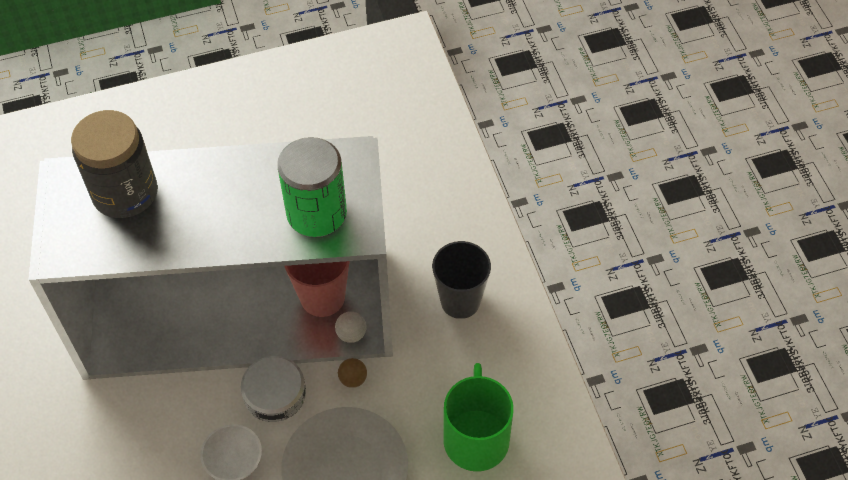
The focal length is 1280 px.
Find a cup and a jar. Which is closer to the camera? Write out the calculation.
Cup: at (461, 274), depth ≈ 179.3 cm
Jar: at (114, 163), depth ≈ 146.2 cm
Depths: 146.2 < 179.3
Closer to the camera: jar
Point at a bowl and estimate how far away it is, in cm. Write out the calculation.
Location: (231, 452)
Edge pixels: (201, 452), (261, 452)
Span in the image = 261 - 201 = 60 px
Actual span ≈ 7.8 cm
Depth = focal length * actual span / span in the image = 1280 * 7.8 / 60 = 166.4 cm
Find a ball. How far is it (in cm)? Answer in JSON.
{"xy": [352, 372], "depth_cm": 170.3}
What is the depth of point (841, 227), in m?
2.960
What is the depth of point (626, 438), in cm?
268.8
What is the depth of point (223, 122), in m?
1.973
